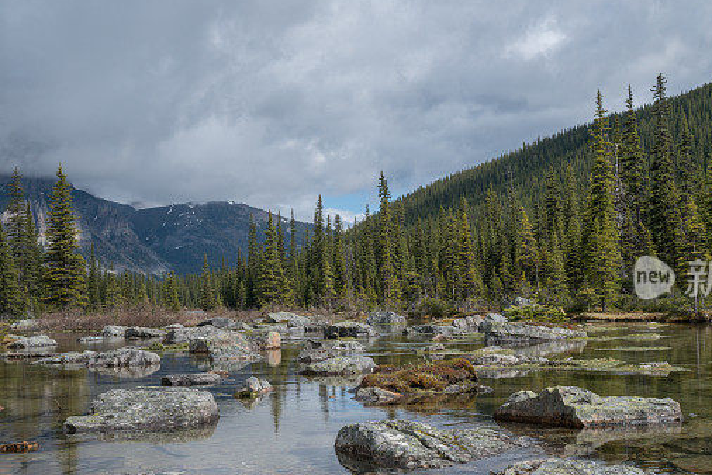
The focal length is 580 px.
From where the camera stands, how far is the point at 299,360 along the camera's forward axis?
28443mm

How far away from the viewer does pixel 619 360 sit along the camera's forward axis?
894 inches

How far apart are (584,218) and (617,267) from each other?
14682mm

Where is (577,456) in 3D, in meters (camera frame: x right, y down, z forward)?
(3.74, 3.70, 9.34)

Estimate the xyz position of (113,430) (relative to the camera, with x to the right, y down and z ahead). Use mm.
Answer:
(-5345, 4303, 12764)

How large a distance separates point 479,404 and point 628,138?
66.9 metres

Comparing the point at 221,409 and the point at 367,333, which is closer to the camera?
the point at 221,409

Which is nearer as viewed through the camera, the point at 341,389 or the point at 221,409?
the point at 221,409

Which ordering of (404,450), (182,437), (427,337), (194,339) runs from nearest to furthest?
(404,450), (182,437), (194,339), (427,337)

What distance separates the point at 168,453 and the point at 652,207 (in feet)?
229

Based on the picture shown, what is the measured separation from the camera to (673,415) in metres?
11.8

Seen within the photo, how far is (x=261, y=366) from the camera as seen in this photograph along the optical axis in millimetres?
27066

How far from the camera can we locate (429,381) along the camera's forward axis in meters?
17.8

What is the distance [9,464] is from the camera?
9.91 m

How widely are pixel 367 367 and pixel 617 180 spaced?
56.0 metres

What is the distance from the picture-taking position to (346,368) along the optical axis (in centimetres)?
2304

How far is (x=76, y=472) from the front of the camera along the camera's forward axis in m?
9.37

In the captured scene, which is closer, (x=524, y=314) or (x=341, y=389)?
(x=341, y=389)

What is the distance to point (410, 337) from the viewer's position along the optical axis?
43.8 m

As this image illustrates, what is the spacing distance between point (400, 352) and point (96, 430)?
20191 millimetres

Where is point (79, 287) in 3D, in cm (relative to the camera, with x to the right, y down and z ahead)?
(-2891, 542, 6187)

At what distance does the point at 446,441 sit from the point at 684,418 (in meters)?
5.98

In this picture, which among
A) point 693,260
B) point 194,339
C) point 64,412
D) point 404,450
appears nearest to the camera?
point 404,450
